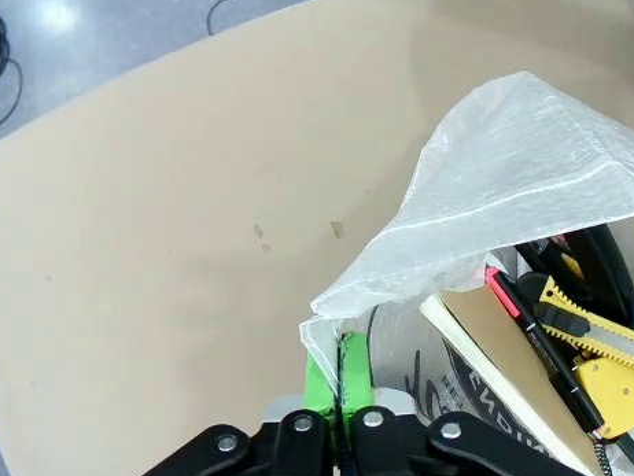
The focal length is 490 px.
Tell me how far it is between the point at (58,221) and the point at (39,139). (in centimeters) 8.2 cm.
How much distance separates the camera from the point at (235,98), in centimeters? 38.6 cm.
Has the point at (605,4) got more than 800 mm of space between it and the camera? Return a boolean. False
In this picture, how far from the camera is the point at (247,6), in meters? 1.421 m.
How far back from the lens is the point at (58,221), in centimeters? 39.0 cm.
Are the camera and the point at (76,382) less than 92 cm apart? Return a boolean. True
